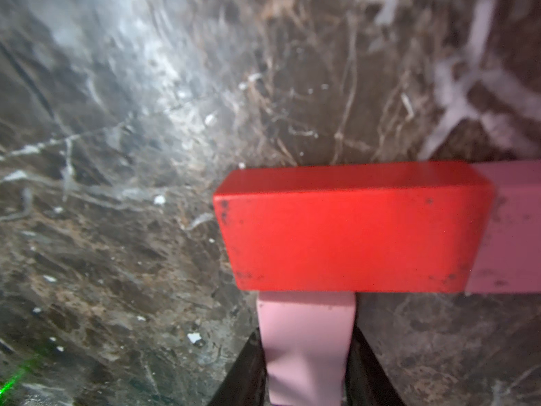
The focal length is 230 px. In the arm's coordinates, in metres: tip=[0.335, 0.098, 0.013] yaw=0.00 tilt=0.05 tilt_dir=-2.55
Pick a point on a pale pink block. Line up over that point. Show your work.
Pale pink block: at (307, 322)
Going straight down, the gripper lands at: (305, 337)
Error right in the picture ≈ 0.001 m
Error up in the picture ≈ 0.028 m
Picture right, in the arm's axes = (cos(yaw), sin(yaw)) = (cos(0.00), sin(0.00)) = (1.000, 0.000)
Picture up, in the arm's axes = (-sin(yaw), cos(yaw)) = (0.000, 1.000)
Move = error right · picture right + error up · picture up = 0.001 · (1.000, 0.000) + 0.028 · (0.000, 1.000) = (0.001, 0.028) m
Target = tip + move = (0.335, 0.098) + (0.001, 0.028) = (0.336, 0.126) m
Distance to move = √(0.001² + 0.028²) = 0.028 m
Lined up to begin with (within 0.02 m)? 0.028 ≥ 0.02, so no
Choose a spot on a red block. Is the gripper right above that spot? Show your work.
Red block: at (352, 225)
Going straight down, the gripper lands at: (305, 337)
Error right in the picture ≈ 0.011 m
Error up in the picture ≈ 0.061 m
Picture right, in the arm's axes = (cos(yaw), sin(yaw)) = (cos(0.00), sin(0.00)) = (1.000, 0.000)
Picture up, in the arm's axes = (-sin(yaw), cos(yaw)) = (0.000, 1.000)
Move = error right · picture right + error up · picture up = 0.011 · (1.000, 0.000) + 0.061 · (0.000, 1.000) = (0.011, 0.061) m
Target = tip + move = (0.335, 0.098) + (0.011, 0.061) = (0.346, 0.159) m
Distance to move = √(0.011² + 0.061²) = 0.062 m
Lined up (within 0.02 m)? 0.062 ≥ 0.02, so no
